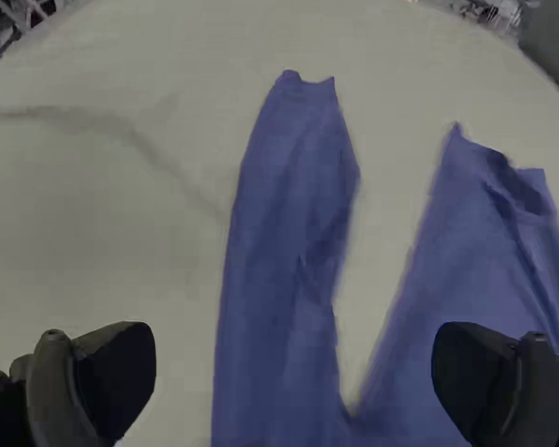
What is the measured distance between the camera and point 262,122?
0.271 meters

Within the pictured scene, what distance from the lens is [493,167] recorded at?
0.264 m

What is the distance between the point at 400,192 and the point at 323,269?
11.5 cm

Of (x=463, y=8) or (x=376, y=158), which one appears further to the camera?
(x=463, y=8)

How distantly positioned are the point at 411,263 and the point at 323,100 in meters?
0.209

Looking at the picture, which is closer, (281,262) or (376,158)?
(281,262)

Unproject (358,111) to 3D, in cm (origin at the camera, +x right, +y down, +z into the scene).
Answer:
(9.7, -13.8, 30.1)

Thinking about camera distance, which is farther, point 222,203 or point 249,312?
point 222,203

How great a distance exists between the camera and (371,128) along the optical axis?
28.7 cm

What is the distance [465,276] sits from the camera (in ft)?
0.673

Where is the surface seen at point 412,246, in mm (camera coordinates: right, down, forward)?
(117, 23, 219)

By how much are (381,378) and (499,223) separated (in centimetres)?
21.1

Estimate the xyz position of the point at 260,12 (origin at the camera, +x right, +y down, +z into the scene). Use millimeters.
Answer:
(-44, -439, 445)

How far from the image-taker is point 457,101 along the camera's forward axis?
13.67 inches

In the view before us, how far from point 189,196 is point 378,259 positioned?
0.170 meters

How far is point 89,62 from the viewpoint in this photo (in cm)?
32.3

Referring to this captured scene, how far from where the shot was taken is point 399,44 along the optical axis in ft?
1.418

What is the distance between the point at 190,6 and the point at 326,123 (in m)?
0.488

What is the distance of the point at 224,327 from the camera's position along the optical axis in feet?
0.590

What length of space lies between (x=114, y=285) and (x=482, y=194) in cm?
37.2

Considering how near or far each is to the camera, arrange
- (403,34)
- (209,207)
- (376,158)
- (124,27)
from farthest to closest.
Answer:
(403,34)
(124,27)
(376,158)
(209,207)

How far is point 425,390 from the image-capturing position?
0.524ft

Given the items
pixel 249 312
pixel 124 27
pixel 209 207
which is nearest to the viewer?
pixel 249 312
